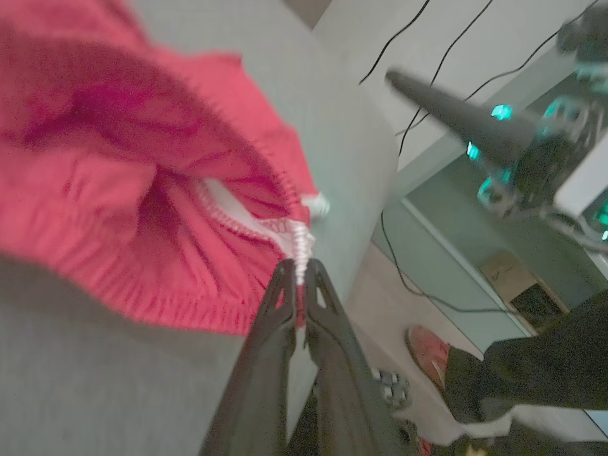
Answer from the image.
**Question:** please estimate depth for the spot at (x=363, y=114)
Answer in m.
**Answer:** 0.473 metres

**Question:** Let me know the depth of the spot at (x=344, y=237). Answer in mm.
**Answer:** 283 millimetres

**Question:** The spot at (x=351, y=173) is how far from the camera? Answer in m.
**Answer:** 0.349 metres

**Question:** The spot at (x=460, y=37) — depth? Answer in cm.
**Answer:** 80.0 centimetres

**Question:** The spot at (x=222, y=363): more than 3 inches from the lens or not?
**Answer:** yes

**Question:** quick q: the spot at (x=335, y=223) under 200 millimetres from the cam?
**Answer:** no

